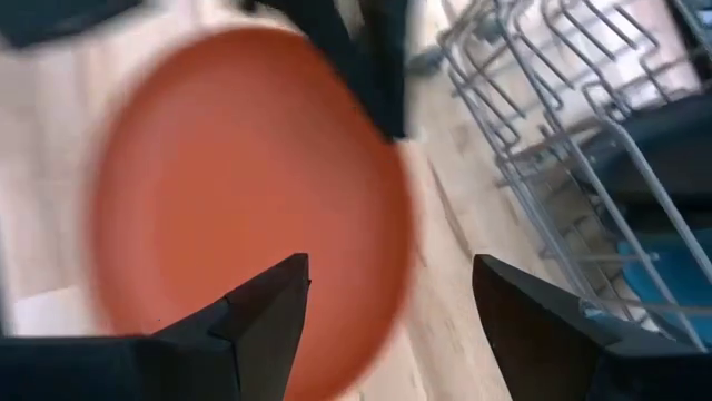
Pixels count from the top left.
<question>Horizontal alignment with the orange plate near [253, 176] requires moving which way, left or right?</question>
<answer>Left</answer>
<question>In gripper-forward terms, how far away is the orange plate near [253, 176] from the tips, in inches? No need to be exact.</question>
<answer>~6 inches</answer>
